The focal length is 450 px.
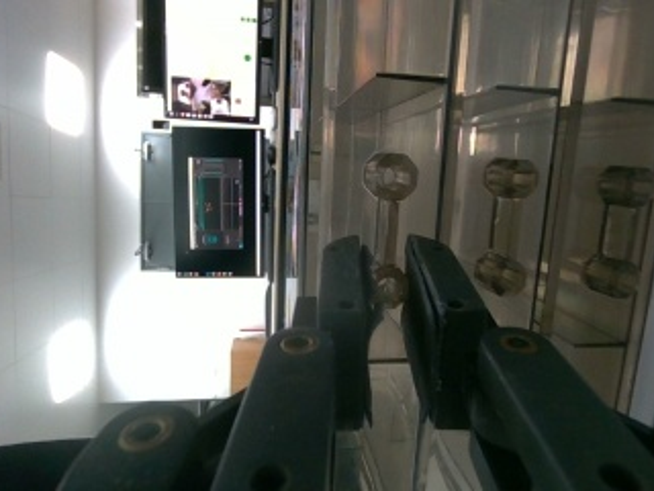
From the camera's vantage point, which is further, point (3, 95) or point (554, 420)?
point (3, 95)

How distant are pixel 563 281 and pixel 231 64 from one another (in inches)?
51.84

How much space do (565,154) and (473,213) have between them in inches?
1.09

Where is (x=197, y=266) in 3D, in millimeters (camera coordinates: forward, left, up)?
(1462, 421, -70)

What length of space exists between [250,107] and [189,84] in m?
0.184

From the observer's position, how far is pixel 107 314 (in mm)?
2948

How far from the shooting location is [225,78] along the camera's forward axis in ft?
4.215

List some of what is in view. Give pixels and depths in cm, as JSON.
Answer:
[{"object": "dumbbell-shaped drawer handle", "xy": [389, 176], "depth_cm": 9.2}]

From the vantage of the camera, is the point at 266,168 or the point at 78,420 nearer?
the point at 266,168

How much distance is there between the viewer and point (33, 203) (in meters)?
2.412

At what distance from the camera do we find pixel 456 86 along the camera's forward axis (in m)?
0.091

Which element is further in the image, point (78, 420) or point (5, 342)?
point (78, 420)

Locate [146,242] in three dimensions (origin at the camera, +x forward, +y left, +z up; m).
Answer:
(2.694, 1.082, 0.019)

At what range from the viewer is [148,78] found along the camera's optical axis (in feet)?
6.932

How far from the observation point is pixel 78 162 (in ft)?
8.940

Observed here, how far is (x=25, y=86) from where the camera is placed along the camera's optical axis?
230.2 cm

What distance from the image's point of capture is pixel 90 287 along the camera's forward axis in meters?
2.918
